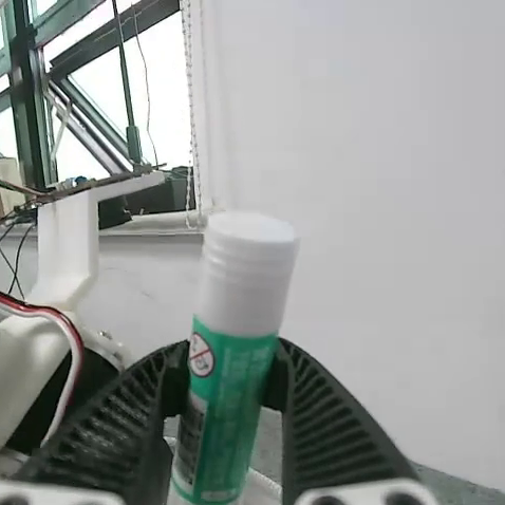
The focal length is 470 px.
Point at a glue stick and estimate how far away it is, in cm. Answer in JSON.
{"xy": [220, 412], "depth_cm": 11.9}
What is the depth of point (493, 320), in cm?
42.2
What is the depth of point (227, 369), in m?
0.12
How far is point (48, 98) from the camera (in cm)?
146.8
